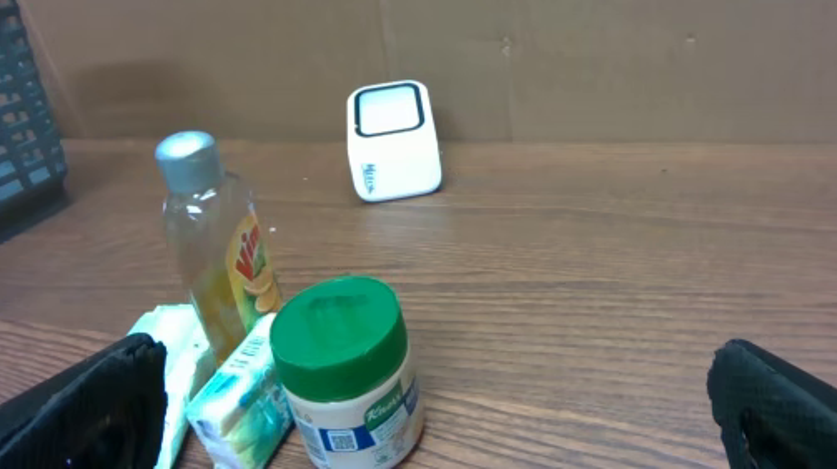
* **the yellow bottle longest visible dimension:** 12.6 cm.
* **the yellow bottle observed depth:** 30.7 cm.
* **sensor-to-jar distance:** 26.3 cm.
